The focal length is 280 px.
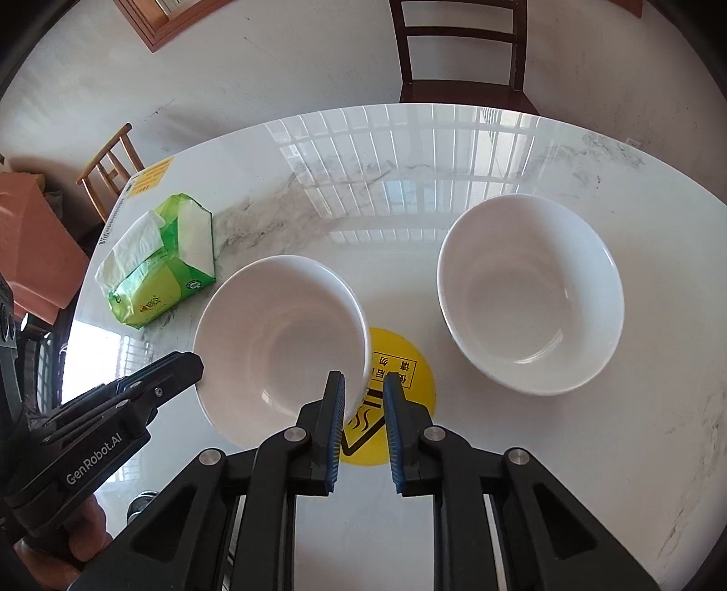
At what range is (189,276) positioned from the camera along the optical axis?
8.49 inches

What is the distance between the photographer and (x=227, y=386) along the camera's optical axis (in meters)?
0.16

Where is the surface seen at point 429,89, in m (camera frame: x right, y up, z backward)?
(0.175, 0.572, -0.549)

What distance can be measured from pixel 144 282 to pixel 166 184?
0.26 meters

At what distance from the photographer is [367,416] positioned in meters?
0.18

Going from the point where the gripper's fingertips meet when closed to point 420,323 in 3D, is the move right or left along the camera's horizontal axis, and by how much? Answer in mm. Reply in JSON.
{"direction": "right", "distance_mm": 39}

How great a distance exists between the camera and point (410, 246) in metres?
0.21

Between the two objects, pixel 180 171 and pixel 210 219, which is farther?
pixel 180 171

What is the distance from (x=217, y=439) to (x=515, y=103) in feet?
2.83

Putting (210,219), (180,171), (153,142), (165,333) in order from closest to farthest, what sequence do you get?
(165,333), (210,219), (180,171), (153,142)

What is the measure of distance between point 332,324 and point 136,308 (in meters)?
0.21

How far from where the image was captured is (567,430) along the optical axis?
144mm

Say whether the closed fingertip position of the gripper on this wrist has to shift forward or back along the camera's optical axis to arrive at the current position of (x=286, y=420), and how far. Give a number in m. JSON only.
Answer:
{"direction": "forward", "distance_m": 0.037}

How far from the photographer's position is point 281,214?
0.25m

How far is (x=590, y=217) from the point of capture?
0.18 m

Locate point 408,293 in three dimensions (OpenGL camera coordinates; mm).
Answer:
(33, 11, -200)

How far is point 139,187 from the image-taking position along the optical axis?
37.7 centimetres

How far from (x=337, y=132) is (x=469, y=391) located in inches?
11.49

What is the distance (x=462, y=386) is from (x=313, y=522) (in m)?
0.15

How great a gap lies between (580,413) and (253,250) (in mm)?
304

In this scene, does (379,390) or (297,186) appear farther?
(297,186)

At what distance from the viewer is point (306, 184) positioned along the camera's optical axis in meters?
0.26

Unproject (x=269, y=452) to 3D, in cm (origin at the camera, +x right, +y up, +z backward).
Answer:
(-2.6, -4.0, -6.7)

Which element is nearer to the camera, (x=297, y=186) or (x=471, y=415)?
(x=471, y=415)

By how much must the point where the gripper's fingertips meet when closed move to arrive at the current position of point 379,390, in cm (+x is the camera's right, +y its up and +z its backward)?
(1.0, -1.8, -5.4)

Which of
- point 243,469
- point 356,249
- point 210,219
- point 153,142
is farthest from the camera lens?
point 153,142

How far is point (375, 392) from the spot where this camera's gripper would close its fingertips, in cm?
5.8
